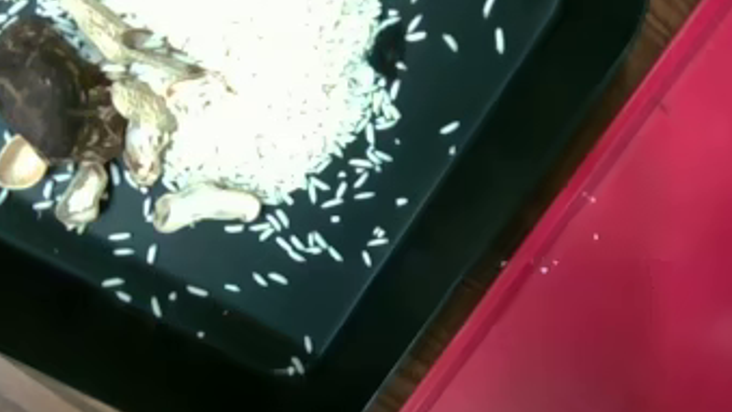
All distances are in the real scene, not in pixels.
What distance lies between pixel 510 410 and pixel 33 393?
0.17 m

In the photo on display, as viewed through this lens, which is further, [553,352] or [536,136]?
[553,352]

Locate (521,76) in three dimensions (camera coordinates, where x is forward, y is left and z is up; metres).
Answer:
(0.213, -0.048, 0.039)

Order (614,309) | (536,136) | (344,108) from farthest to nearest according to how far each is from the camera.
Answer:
1. (614,309)
2. (344,108)
3. (536,136)

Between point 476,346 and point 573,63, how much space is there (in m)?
0.10

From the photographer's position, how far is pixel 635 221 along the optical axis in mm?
231

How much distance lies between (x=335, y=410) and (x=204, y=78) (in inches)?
4.30

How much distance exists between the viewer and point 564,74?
195 mm

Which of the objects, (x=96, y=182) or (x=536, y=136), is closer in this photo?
(x=536, y=136)

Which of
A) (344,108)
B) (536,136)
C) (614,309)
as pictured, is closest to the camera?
(536,136)

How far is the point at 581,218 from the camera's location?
230 mm

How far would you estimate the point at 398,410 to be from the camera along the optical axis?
252 mm

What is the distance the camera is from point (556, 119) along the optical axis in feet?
0.62

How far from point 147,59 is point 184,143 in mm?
27

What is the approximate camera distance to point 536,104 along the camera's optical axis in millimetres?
203

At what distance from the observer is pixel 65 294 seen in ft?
0.75

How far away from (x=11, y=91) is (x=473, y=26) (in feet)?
0.42

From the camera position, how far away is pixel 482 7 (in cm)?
20.8

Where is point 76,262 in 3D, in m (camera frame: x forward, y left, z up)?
(0.230, 0.093, -0.018)

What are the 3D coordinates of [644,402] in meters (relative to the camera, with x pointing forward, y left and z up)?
(0.254, -0.104, -0.073)

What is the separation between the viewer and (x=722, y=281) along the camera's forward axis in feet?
0.79
